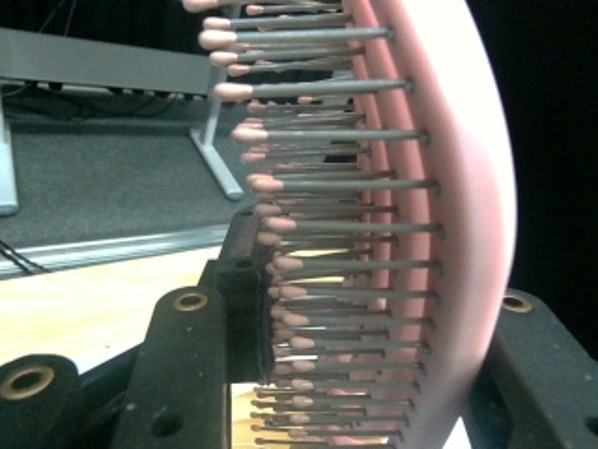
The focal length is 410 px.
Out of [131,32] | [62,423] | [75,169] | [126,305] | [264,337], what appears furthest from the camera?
[131,32]

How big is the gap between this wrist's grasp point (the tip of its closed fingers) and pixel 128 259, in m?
1.184

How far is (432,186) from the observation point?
5.9cm

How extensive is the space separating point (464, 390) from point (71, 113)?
6.397ft

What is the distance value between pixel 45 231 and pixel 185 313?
129.2 cm

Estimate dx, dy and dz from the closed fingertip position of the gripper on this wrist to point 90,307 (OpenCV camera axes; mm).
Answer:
(-174, 59, 206)

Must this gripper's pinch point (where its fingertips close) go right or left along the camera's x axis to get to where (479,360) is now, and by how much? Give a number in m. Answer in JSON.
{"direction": "right", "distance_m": 0.023}

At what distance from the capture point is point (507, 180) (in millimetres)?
56

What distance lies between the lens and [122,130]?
1.705 m

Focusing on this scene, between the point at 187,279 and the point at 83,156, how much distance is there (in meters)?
1.338

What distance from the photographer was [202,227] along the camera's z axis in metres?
1.391

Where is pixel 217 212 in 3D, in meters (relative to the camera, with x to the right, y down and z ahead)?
(-0.297, -0.044, 1.479)

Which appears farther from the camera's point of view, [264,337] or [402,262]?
[264,337]

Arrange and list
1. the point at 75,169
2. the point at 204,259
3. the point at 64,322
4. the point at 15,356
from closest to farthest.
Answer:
the point at 15,356 < the point at 64,322 < the point at 204,259 < the point at 75,169

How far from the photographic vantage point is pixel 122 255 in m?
1.179

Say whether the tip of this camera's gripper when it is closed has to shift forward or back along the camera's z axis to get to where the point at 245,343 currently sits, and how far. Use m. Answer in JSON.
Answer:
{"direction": "back", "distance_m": 0.028}

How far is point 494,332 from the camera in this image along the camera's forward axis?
0.069 metres

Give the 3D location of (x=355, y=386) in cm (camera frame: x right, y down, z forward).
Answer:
(1.1, 3.2, 7.9)

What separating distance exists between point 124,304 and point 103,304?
1.6 cm

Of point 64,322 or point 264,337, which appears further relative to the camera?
point 64,322

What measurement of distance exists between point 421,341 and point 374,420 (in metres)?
0.023

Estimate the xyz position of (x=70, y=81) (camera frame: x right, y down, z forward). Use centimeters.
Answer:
(-79.1, -49.4, 137.6)

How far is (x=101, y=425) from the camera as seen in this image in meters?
0.061

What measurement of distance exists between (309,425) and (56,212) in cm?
136.0

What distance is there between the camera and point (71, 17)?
144.3 cm

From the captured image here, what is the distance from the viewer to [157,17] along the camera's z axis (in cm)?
157.9

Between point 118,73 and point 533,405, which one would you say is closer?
point 533,405
